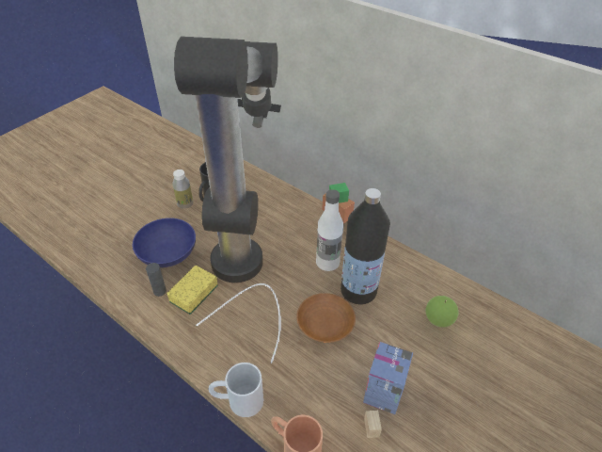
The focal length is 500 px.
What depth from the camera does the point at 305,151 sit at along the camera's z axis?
1734mm

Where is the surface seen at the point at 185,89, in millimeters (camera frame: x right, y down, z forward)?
(-203, -239, 877)

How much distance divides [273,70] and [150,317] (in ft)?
2.088

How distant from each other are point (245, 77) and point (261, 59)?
0.707ft

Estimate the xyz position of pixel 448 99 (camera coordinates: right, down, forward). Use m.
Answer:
(0.370, -0.319, 1.277)

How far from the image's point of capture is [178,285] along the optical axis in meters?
1.178

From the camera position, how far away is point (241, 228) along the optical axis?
3.635ft

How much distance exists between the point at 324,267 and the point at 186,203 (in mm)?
441

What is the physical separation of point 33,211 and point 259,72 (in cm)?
79.2

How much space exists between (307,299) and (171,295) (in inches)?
12.39

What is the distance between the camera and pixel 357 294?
1164 millimetres

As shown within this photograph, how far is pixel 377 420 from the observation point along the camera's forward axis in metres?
0.959

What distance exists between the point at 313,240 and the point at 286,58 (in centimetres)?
59.7

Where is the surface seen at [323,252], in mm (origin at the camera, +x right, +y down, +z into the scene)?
(53, 65, 1219)

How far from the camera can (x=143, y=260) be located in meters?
1.214

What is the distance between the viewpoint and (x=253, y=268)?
1222 mm

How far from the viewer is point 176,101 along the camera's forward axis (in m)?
2.068

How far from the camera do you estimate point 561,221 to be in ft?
4.178
